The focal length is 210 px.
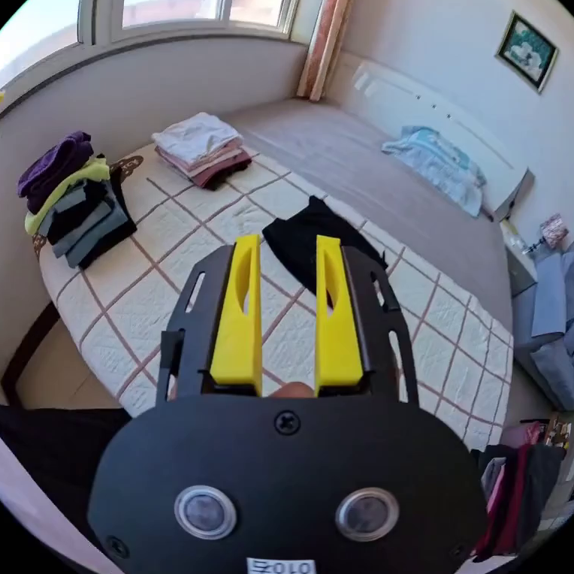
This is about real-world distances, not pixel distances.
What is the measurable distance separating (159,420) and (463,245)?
1207 mm

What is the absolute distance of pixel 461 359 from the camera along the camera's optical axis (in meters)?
0.532

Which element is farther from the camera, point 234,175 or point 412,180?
point 412,180

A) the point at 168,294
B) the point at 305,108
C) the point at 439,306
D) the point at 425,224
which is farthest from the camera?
the point at 305,108

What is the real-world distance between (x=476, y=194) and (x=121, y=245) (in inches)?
72.58

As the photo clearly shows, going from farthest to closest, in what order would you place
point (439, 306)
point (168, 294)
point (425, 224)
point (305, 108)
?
point (305, 108)
point (425, 224)
point (439, 306)
point (168, 294)

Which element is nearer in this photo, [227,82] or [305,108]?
[227,82]

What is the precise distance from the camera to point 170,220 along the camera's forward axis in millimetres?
550

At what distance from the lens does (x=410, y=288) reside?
60.6 cm

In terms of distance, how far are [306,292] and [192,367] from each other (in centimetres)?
47.6

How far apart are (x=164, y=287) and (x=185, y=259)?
91mm

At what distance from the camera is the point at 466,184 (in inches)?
36.87

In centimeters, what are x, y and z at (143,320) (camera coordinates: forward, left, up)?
(42.2, 33.0, -8.4)

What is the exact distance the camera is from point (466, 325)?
59.3 cm

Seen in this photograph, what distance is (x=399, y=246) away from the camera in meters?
0.677

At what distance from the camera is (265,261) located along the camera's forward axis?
21.61 inches

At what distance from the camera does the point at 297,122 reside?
99.8 centimetres

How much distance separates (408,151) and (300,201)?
971mm

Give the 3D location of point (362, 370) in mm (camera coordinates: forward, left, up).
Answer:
(64, -24, -28)

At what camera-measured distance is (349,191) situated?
774mm

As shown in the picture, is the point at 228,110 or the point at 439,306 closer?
the point at 439,306

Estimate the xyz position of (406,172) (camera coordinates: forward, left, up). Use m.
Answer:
(0.987, -0.698, 0.654)

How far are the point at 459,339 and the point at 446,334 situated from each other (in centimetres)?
7.1
